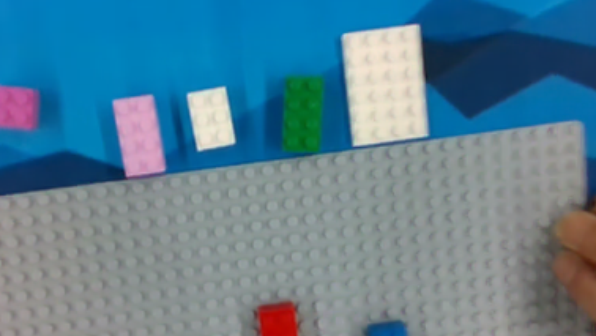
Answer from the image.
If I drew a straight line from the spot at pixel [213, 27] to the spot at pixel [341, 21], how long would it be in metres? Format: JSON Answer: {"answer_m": 0.054}
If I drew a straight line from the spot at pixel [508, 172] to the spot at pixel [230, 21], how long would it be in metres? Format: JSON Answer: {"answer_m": 0.138}
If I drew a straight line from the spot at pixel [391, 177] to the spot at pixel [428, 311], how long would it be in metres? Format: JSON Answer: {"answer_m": 0.063}
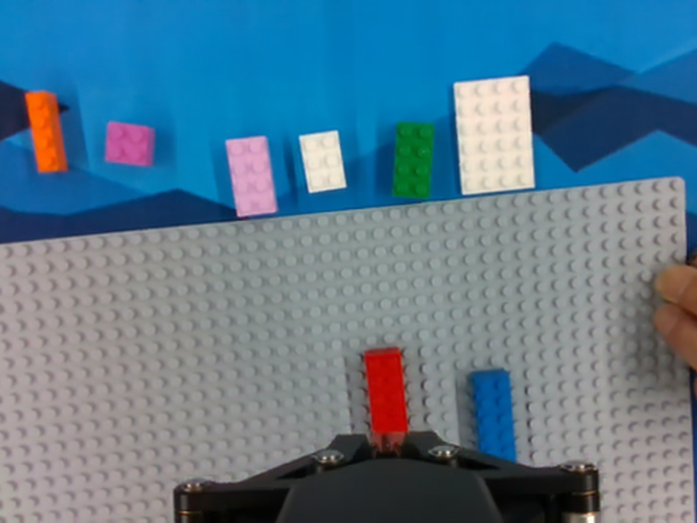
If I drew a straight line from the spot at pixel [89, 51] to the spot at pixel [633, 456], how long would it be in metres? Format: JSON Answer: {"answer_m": 0.304}
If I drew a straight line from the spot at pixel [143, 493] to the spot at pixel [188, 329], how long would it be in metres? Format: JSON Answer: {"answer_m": 0.079}
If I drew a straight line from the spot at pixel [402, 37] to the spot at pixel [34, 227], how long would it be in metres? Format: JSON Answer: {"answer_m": 0.179}
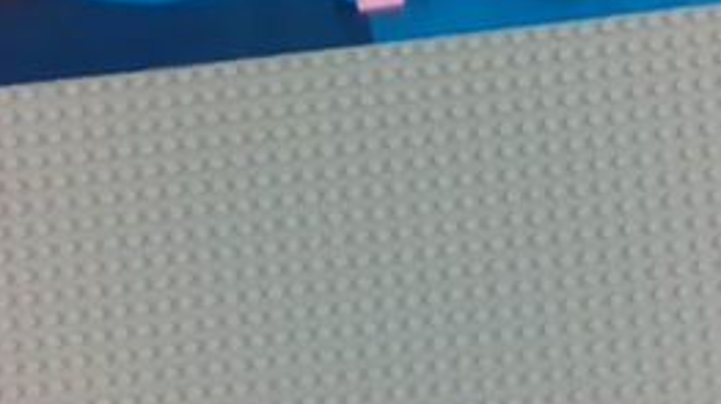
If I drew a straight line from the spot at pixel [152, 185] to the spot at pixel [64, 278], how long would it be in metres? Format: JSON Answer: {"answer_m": 0.039}
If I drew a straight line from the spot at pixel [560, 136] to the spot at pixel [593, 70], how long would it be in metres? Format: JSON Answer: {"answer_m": 0.022}
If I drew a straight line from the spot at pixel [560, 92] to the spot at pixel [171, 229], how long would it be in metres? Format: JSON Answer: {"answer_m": 0.123}
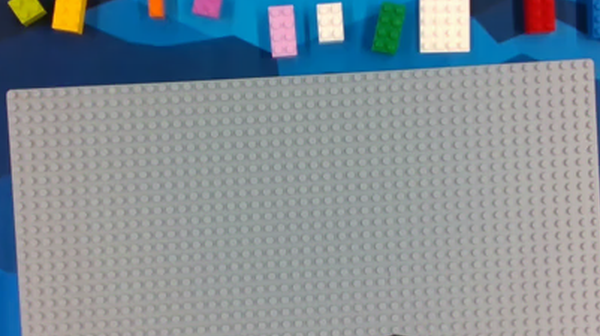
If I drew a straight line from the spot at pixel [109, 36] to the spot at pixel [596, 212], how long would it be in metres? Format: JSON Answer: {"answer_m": 0.342}
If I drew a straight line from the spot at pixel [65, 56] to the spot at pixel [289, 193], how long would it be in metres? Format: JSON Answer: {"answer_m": 0.173}
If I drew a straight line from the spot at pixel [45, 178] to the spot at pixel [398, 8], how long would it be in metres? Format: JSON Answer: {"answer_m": 0.255}
